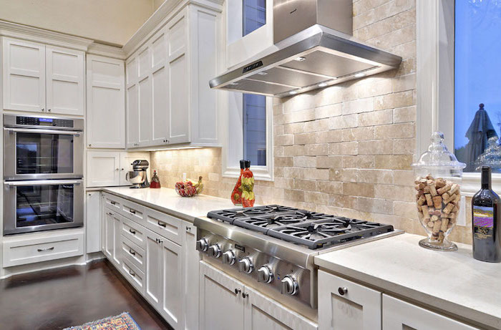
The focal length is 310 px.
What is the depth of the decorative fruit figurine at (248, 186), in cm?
226.6
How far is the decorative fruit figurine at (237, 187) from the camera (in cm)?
231.8
